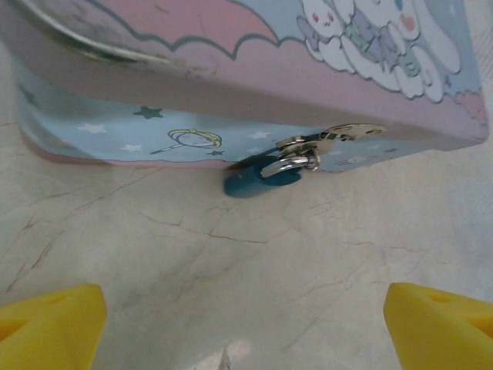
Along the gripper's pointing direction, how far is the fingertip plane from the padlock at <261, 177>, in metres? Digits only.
0.038
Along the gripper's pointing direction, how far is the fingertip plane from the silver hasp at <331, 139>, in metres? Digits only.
0.027
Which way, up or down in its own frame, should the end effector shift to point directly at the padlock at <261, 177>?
up
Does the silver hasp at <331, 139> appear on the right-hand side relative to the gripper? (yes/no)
yes
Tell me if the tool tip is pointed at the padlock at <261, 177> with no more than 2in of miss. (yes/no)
yes
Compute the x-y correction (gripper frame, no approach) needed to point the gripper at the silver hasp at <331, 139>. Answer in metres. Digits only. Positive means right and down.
(0.028, -0.043)
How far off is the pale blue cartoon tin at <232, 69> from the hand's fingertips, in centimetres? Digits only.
6.8
